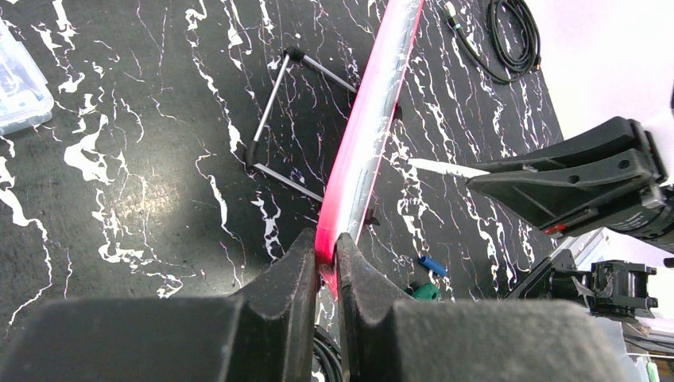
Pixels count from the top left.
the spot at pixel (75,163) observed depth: 27 centimeters.
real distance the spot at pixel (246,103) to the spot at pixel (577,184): 31 centimeters.
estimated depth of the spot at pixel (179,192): 31 centimeters.
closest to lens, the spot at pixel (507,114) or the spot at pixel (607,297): The spot at pixel (607,297).
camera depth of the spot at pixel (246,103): 36 centimeters.
